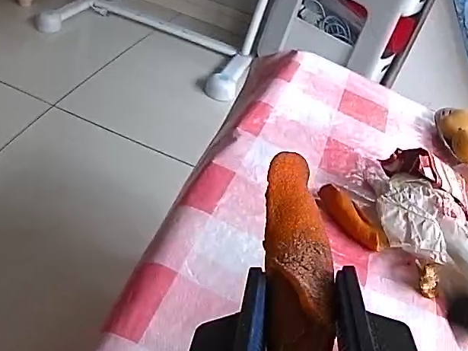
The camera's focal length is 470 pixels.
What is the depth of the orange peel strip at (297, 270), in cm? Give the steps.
Actual size ≈ 1.7 cm
Opposite edges: (265, 271), (333, 269)
Size in pixels = √((333 - 265)² + (271 - 269)²) = 68 px
Distance from the camera = focal length × actual size / size in pixels = 470 × 1.7 / 68 = 11.8 cm
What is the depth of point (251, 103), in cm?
42.9
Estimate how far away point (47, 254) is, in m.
0.692
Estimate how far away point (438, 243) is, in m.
0.326
